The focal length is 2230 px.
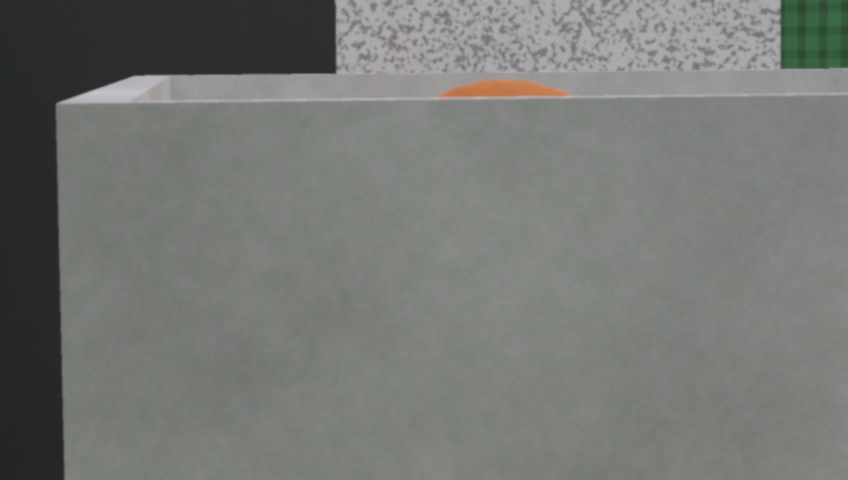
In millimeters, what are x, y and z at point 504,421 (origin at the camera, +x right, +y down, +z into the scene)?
(11, 25, 311)

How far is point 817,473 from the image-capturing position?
12.45 inches

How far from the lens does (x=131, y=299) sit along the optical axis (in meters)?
0.305

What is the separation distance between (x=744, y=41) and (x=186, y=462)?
341.7cm

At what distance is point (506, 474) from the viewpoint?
312 mm

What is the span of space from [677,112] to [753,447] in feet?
0.160

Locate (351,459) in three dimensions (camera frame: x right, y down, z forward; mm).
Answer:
(-10, 31, 310)

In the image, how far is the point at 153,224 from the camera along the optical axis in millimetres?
304

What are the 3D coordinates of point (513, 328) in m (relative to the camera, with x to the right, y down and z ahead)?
(0.012, 0.012, 0.310)

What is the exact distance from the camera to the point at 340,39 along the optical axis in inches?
150.01

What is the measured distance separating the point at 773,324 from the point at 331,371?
6.3cm

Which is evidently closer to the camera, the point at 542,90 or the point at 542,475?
the point at 542,475

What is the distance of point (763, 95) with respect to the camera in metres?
0.311

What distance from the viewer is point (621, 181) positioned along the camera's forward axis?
31.0 cm

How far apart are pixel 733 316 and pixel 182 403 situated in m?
0.078

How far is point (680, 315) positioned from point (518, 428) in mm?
28

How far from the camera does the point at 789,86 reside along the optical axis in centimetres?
60.7

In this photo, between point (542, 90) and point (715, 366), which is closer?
point (715, 366)

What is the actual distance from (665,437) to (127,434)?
75 millimetres

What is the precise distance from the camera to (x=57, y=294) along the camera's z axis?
1.007m
